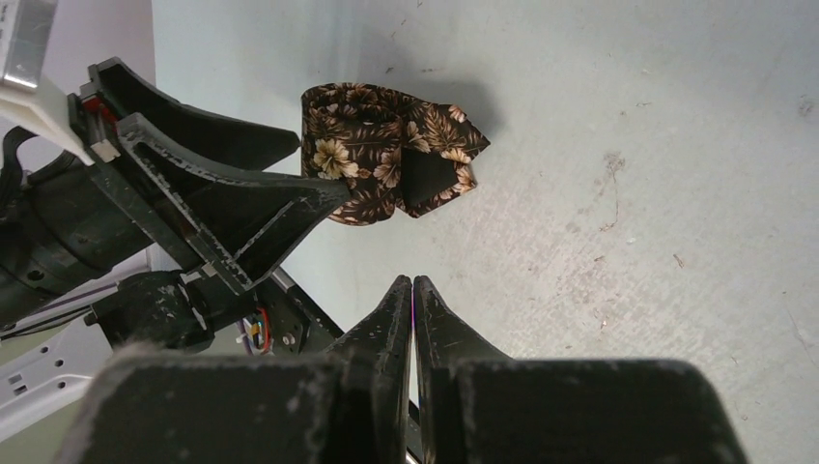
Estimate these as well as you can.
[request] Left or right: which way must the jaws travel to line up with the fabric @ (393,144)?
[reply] Left
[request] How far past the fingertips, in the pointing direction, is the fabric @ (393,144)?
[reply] 122 mm
